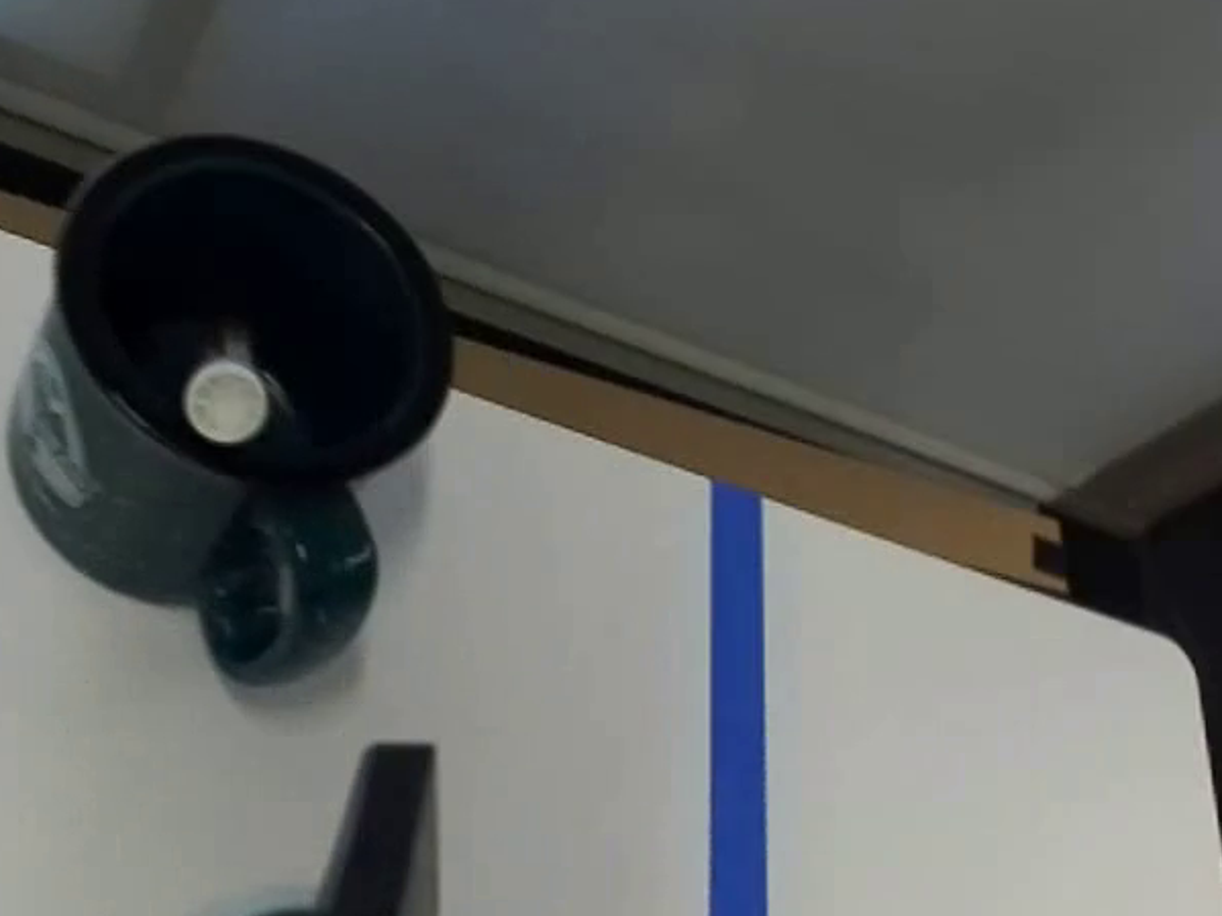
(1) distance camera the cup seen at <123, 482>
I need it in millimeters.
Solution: roughly 376mm
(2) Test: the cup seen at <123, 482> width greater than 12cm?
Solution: no
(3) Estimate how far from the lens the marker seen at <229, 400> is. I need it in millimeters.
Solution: roughly 349mm
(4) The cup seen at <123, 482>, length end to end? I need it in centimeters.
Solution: roughly 13.0cm
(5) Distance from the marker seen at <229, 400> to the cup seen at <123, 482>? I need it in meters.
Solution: roughly 0.045m
